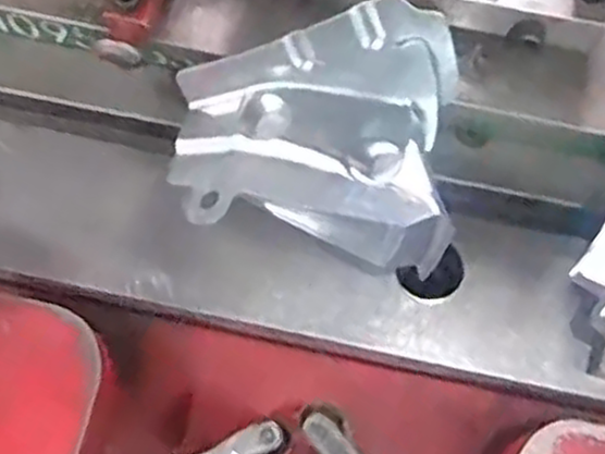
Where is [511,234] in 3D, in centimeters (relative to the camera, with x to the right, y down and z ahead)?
(15.6, 0.6, 62.3)

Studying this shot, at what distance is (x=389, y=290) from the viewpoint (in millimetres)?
622

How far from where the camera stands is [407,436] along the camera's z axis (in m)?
0.66

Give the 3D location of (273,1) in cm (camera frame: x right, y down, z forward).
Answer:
(-2.2, -16.9, 62.2)

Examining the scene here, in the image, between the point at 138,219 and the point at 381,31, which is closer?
the point at 381,31

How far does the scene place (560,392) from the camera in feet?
1.97

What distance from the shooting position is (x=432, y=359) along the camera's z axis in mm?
608

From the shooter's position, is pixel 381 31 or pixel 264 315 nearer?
pixel 381 31

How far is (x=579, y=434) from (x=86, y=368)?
0.34 metres

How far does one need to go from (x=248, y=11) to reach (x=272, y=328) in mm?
243

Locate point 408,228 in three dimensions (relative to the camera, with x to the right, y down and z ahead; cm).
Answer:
(6.7, 0.1, 52.8)

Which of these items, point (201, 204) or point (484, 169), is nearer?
point (201, 204)

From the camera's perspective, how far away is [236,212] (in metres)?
0.64

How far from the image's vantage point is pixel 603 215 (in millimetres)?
600

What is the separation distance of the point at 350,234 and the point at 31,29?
12.08 inches

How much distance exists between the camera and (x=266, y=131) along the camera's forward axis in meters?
0.58

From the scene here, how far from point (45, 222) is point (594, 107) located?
42.0cm

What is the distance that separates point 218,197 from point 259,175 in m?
0.03

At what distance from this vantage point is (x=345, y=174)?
0.54 metres

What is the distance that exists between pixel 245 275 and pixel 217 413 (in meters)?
0.11

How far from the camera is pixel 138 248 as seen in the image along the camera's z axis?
0.64 m
